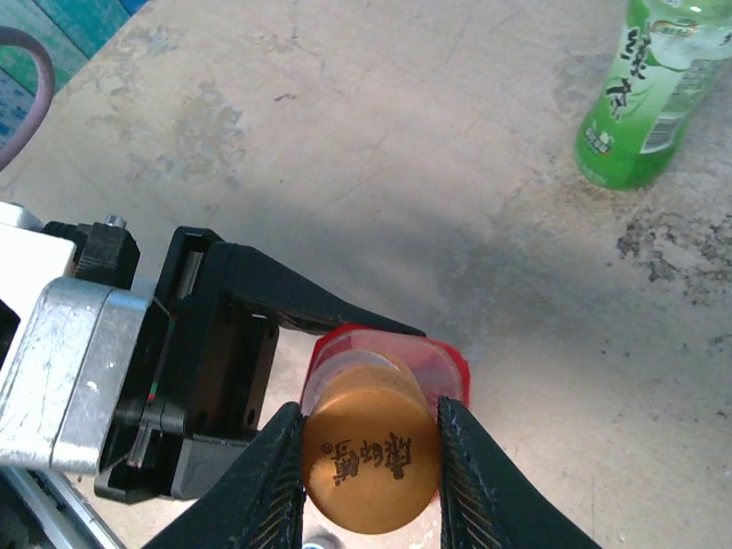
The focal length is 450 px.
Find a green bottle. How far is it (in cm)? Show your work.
Pixel: (657, 92)
Edges: (609, 71), (697, 105)
Span in pixels = √((697 − 609)² + (105 − 71)²) = 94 px
Physical span ≈ 5.2 cm
Distance = focal length × physical span ÷ span in pixels = 450 × 5.2 ÷ 94 = 24.9 cm
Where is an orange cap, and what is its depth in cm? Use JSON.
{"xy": [372, 462], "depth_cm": 8.6}
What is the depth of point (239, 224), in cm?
39.5
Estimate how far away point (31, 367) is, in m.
0.10
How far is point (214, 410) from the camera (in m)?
0.17
